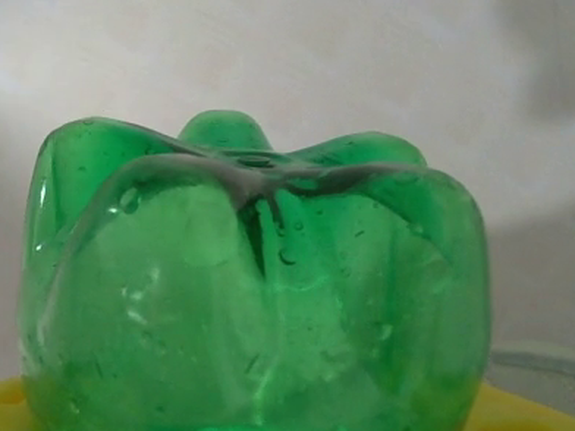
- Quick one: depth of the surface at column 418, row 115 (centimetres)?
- 32.3 cm
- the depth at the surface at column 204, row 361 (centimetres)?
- 6.2 cm
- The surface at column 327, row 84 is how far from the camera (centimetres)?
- 30.8 cm
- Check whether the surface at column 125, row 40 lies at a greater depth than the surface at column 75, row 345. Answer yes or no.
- yes
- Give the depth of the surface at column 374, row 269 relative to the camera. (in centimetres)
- 6.6 cm
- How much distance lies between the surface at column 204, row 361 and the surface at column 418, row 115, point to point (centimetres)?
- 28.2 cm
